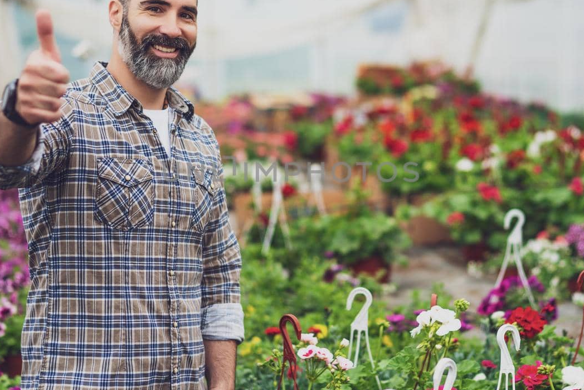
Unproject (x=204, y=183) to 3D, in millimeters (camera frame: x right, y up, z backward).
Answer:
(-178, 24, -1772)

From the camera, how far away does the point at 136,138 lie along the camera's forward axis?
1678 mm

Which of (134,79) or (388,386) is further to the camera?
(388,386)

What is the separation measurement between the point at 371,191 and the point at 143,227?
3582mm

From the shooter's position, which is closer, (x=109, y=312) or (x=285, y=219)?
(x=109, y=312)

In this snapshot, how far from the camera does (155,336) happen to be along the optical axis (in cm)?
164

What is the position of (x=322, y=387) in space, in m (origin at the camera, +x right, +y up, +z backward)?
(0.08, -0.51, -2.33)

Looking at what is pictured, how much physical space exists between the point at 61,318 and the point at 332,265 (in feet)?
8.64

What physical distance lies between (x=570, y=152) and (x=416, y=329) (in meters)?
3.94

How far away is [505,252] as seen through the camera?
4.99m

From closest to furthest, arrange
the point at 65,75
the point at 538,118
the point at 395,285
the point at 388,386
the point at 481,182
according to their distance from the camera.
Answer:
the point at 65,75 < the point at 388,386 < the point at 395,285 < the point at 481,182 < the point at 538,118

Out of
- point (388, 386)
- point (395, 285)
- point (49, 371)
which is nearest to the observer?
point (49, 371)

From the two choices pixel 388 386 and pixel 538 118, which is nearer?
pixel 388 386

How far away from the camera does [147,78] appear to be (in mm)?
1672

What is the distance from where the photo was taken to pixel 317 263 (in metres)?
4.41

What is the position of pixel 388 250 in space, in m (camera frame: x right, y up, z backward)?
(0.52, -0.30, -4.75)

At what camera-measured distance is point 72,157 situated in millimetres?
1597

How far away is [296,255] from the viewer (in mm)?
4507

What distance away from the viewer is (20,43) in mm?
19183

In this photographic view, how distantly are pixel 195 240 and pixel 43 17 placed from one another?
59 centimetres

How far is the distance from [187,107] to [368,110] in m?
6.90

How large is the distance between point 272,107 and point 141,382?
1097 centimetres

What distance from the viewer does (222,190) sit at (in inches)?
73.1
